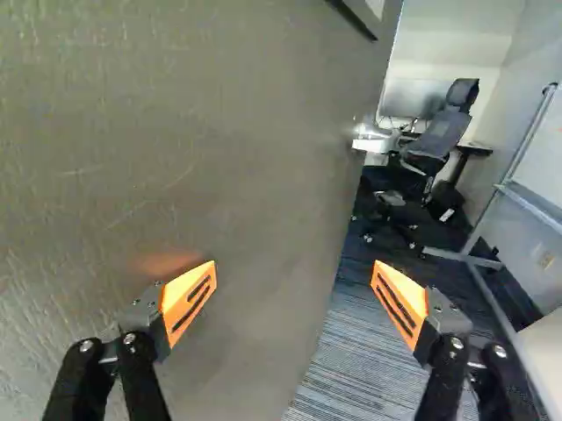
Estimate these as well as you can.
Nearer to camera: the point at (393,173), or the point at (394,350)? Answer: the point at (394,350)
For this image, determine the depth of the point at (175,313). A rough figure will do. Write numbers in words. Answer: one hundred twenty-eight millimetres
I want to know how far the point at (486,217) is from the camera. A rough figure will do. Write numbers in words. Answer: one thousand three hundred eighty-six millimetres
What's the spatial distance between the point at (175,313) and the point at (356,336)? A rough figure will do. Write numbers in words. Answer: one thousand one hundred eighty millimetres
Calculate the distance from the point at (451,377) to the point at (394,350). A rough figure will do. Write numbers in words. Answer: one thousand one hundred ninety-seven millimetres
